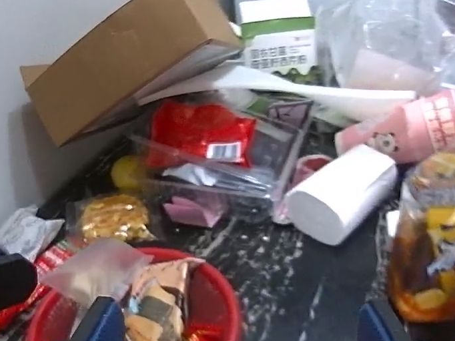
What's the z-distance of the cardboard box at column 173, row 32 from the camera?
16.0 in
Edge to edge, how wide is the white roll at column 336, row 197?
2.9 in
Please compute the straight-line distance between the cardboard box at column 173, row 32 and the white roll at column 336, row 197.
9.7 in
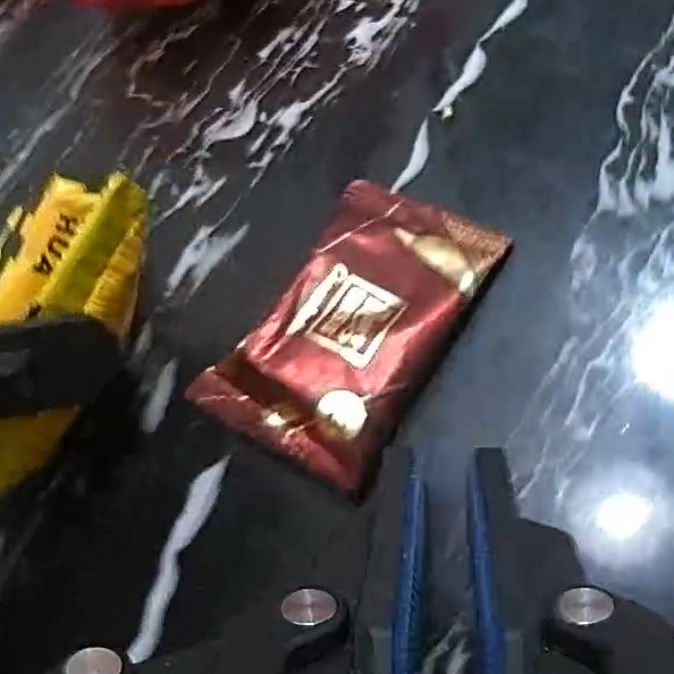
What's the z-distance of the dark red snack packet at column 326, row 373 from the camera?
5.5 in
